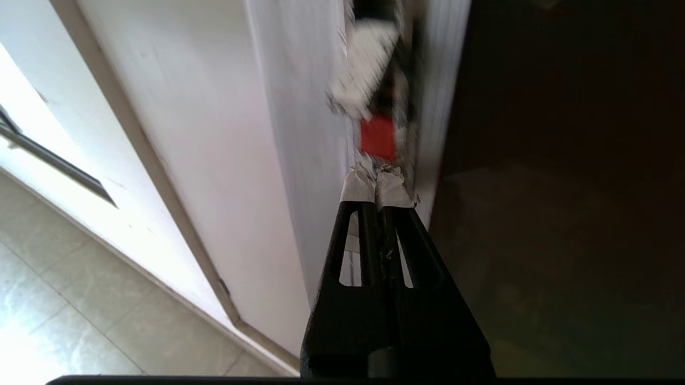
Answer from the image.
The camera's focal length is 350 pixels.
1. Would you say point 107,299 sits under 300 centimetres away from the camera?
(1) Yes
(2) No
1
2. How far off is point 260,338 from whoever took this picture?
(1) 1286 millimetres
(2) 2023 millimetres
1
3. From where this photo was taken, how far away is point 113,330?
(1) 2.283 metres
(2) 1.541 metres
2
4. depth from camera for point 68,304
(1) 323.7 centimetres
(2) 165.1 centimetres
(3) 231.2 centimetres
2
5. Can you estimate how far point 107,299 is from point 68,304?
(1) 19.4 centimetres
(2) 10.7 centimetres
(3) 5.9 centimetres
1
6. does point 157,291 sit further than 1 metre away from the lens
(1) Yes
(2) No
1
